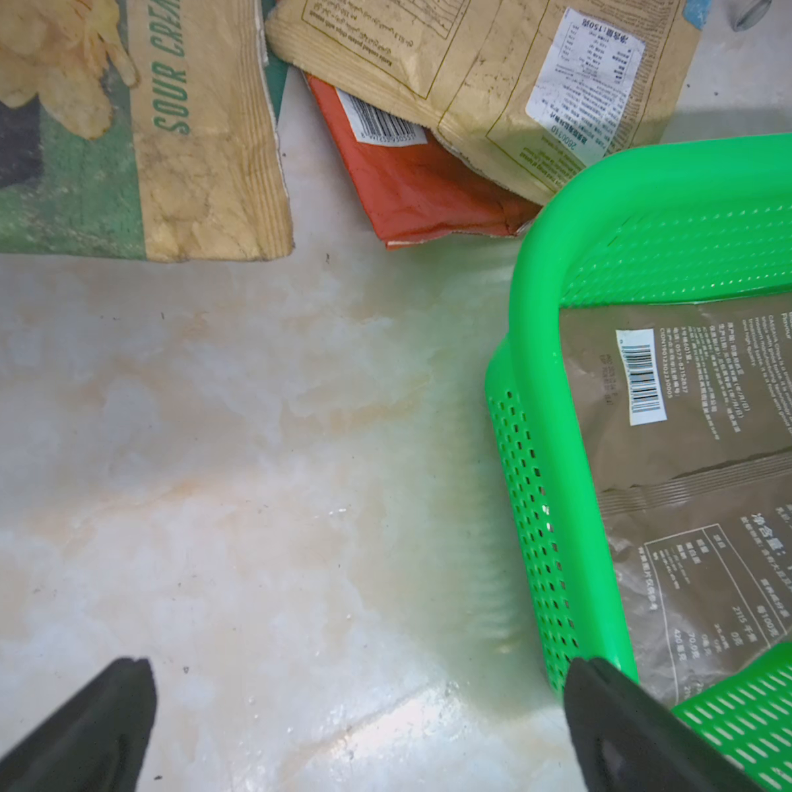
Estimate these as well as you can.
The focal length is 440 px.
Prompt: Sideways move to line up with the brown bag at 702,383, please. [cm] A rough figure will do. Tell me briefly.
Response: 20cm to the right, roughly.

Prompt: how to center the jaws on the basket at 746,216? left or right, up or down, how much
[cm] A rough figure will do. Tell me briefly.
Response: Shift it 17cm to the right and 7cm up.

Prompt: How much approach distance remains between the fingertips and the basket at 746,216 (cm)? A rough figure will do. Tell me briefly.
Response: 14cm from the fingertips.

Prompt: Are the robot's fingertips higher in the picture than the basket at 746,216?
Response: No.

